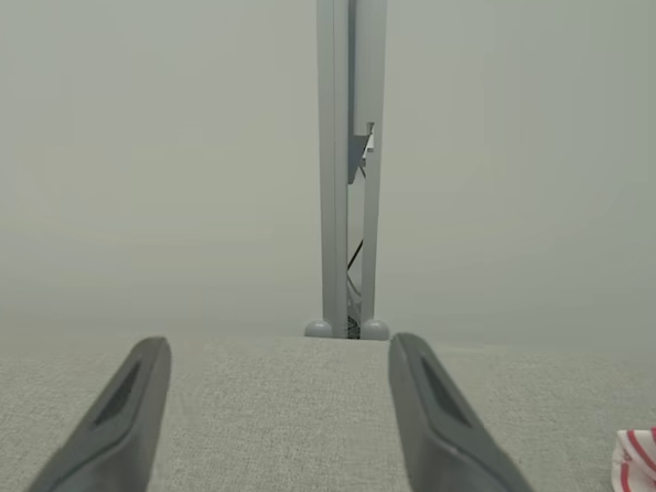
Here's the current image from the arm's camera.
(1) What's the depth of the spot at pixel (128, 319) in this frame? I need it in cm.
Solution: Close to 73.8 cm.
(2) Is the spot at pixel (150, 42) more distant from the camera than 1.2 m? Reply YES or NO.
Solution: NO
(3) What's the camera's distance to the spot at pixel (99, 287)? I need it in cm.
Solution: Roughly 72.7 cm.
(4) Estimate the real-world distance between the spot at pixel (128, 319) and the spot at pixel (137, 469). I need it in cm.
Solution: Straight line: 71.1 cm.
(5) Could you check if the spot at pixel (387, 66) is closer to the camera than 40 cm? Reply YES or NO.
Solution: NO
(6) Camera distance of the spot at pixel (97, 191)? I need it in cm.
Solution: Somewhere near 68.7 cm.
